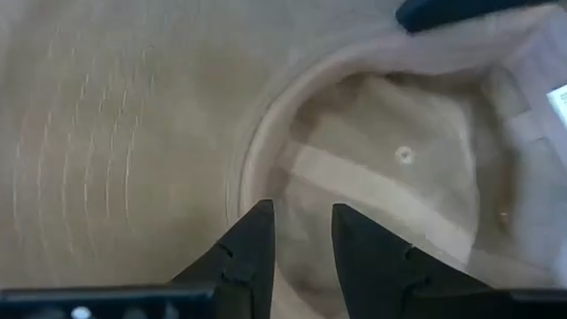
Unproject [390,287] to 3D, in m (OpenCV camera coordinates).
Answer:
(0.021, 0.025, 0.067)

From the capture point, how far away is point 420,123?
0.163m

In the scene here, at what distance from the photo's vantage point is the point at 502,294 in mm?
40

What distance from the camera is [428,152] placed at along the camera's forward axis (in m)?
0.164

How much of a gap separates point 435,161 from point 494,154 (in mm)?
32

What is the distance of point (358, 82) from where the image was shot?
6.24 inches

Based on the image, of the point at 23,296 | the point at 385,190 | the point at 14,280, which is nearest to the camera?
the point at 23,296

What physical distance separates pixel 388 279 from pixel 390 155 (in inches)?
4.05

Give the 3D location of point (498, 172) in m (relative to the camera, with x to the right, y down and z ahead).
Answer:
(0.106, 0.006, 0.170)

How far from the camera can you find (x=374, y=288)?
74 millimetres

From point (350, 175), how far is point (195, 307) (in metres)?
0.131

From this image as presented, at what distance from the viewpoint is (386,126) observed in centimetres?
16.2

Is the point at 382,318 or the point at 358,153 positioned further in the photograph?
the point at 358,153

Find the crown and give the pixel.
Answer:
[251, 192]

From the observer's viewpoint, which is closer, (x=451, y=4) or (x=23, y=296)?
(x=23, y=296)

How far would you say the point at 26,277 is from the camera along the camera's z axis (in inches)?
4.68

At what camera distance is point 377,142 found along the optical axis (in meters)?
0.162

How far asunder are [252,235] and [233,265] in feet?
0.049
